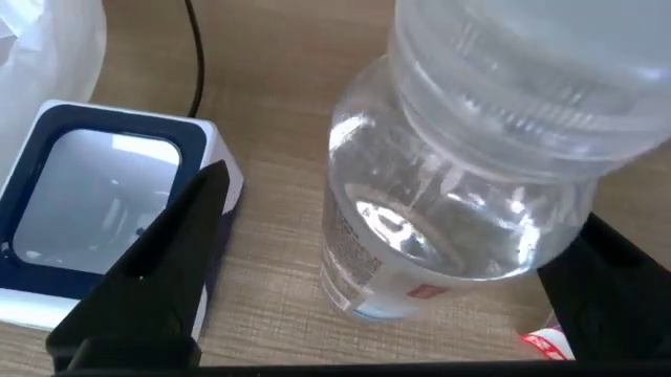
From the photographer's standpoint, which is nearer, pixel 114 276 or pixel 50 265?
pixel 114 276

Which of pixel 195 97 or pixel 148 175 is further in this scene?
pixel 195 97

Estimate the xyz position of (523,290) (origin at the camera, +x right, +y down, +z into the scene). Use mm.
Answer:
(135, 73, 227)

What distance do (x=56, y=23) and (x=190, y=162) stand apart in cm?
11.5

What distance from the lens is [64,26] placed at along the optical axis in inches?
7.55

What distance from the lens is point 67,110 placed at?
0.177 meters

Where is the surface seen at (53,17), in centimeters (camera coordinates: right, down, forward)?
(-15.3, -9.4, 18.6)

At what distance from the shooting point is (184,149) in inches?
6.95

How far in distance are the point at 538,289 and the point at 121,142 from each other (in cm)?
27.9

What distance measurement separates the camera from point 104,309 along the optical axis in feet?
0.221

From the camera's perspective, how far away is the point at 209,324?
0.685 feet

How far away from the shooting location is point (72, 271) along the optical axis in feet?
0.506

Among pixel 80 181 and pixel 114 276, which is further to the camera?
pixel 80 181

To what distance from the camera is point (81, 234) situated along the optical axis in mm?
167

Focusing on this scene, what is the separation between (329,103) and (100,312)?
232 mm

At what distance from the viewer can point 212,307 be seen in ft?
0.697

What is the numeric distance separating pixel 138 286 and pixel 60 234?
0.422 feet

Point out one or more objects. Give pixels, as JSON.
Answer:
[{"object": "clear water bottle", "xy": [461, 208]}]
